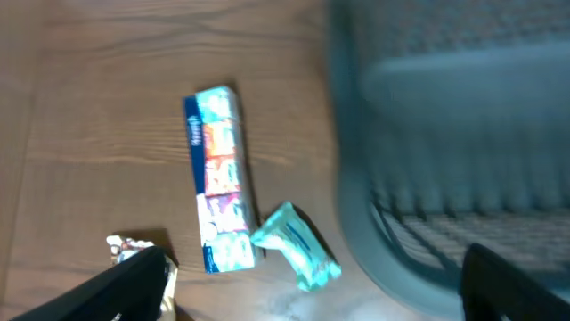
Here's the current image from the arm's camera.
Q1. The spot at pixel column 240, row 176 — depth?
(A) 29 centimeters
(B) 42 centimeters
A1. B

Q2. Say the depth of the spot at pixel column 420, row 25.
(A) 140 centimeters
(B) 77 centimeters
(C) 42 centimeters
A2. C

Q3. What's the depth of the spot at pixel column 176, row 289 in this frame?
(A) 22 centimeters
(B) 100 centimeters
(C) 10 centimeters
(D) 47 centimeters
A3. D

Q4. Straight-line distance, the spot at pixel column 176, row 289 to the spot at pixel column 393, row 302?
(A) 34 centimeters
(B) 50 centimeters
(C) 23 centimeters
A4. A

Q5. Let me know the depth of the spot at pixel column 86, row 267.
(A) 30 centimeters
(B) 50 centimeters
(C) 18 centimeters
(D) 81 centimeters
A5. B

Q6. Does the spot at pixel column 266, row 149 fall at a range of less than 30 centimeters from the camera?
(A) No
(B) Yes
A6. A

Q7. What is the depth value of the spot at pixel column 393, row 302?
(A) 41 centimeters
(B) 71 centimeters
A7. A

